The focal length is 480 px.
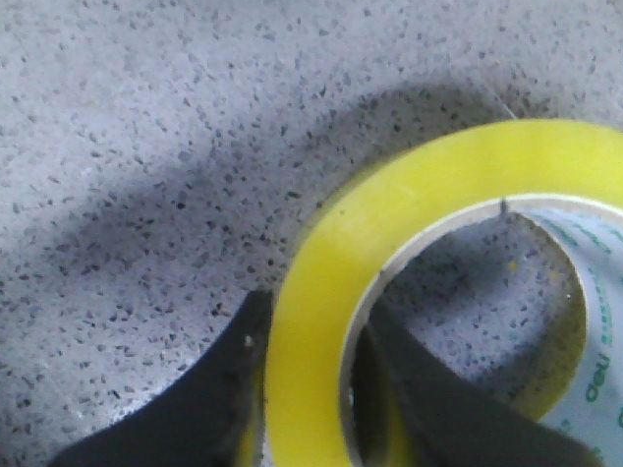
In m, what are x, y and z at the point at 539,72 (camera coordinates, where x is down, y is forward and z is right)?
(-0.050, 0.149, 0.070)

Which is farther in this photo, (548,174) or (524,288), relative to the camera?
(524,288)

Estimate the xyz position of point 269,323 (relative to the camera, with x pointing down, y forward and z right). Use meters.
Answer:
(0.018, 0.099, -0.008)

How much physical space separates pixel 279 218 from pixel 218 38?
2.16 inches

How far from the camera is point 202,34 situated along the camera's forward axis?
13.7cm

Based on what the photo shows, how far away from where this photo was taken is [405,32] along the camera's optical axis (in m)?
0.143

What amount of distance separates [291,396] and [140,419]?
20mm

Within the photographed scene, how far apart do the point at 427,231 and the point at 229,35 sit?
0.085 m

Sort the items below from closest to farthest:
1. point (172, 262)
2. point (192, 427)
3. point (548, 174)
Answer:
point (192, 427) → point (548, 174) → point (172, 262)

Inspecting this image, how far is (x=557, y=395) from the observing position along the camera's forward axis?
0.153 meters

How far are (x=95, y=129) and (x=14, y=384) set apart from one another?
0.249ft

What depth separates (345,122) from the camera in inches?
5.67

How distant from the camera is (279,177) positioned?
143mm

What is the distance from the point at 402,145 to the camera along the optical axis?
0.146 m

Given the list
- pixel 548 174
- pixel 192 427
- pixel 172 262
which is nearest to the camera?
pixel 192 427

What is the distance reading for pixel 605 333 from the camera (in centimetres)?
14.3

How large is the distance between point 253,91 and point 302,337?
80mm

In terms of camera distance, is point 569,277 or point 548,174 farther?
point 569,277

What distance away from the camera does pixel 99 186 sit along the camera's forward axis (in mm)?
138

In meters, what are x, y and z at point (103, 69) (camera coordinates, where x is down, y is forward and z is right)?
(-0.046, 0.135, -0.058)

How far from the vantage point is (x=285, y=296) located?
0.320ft

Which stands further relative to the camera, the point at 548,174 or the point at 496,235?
the point at 496,235

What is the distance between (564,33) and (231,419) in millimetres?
149
